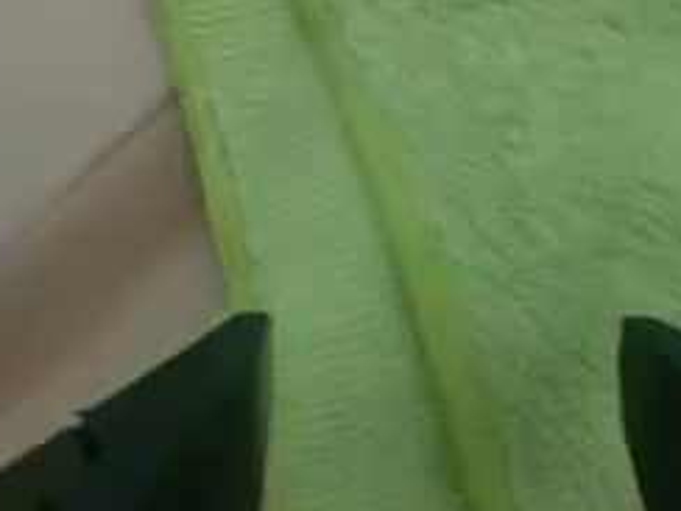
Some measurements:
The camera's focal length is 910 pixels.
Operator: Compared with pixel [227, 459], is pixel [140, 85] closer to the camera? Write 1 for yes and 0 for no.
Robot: 0
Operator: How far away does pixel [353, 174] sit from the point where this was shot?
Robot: 140 mm
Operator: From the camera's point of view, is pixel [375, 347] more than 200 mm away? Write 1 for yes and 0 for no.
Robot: 0
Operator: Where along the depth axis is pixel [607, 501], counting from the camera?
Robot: 136 mm
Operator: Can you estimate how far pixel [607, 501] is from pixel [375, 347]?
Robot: 41 mm
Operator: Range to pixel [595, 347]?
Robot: 140 mm
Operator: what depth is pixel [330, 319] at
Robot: 137 mm
